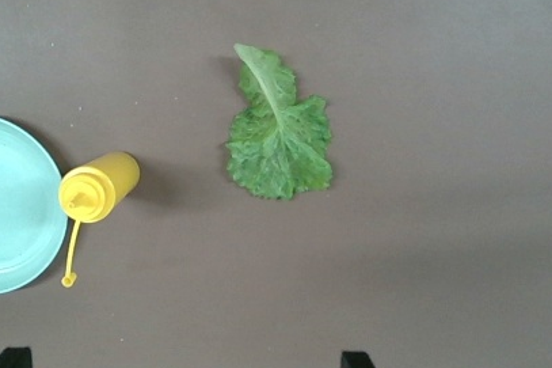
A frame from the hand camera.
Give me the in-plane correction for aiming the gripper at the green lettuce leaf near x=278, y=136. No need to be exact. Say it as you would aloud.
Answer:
three inches to the right, two inches up
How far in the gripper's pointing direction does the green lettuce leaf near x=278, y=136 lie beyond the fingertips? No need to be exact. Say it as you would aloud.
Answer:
fifteen inches
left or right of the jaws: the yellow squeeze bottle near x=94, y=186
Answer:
left
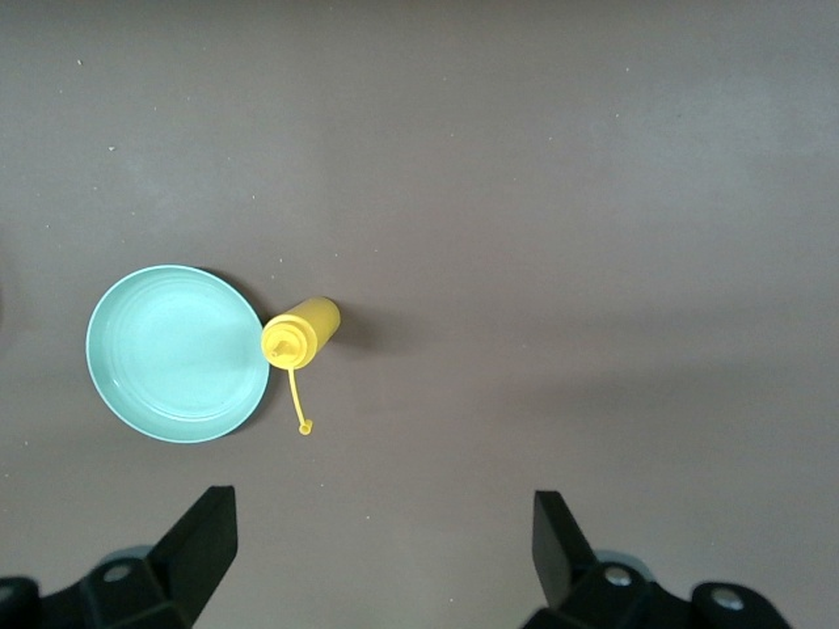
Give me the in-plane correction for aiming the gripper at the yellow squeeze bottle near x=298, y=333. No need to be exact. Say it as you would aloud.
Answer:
four inches to the left, one inch up
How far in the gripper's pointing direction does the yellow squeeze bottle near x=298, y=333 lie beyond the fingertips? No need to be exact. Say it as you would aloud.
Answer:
ten inches
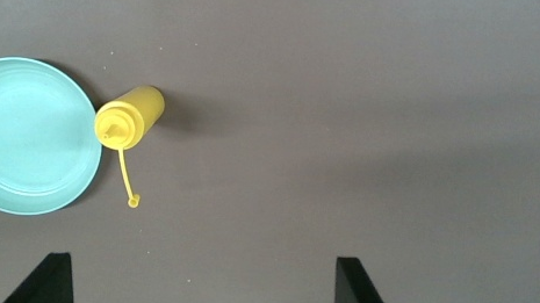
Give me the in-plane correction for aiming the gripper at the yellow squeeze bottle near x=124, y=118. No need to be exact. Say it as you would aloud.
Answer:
four inches to the left, one inch up
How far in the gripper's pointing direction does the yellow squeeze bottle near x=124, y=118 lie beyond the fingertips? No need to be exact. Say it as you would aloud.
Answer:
ten inches
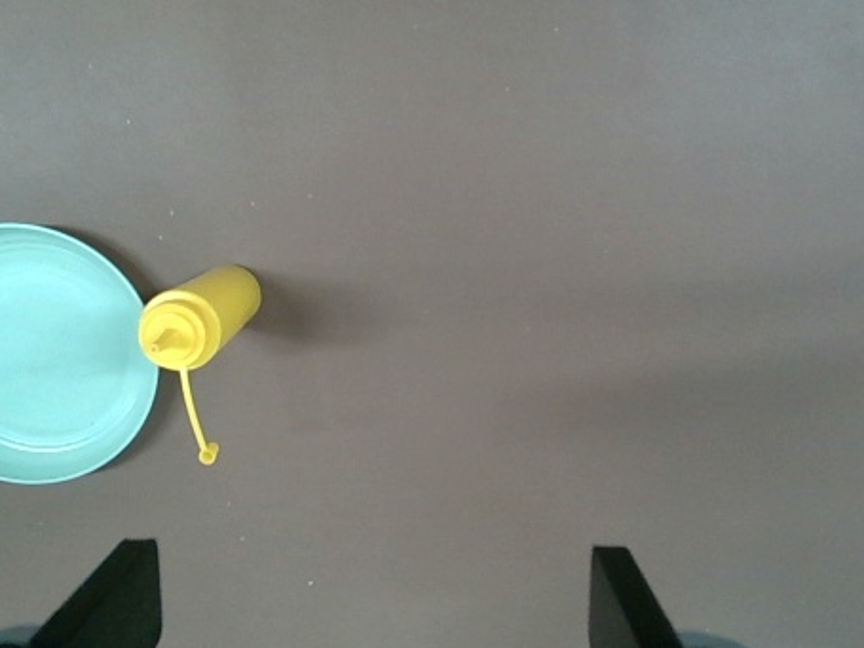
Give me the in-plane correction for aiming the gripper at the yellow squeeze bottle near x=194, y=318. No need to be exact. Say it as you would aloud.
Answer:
five inches to the left, one inch up
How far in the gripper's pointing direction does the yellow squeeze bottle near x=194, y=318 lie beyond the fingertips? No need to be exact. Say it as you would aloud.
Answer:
ten inches
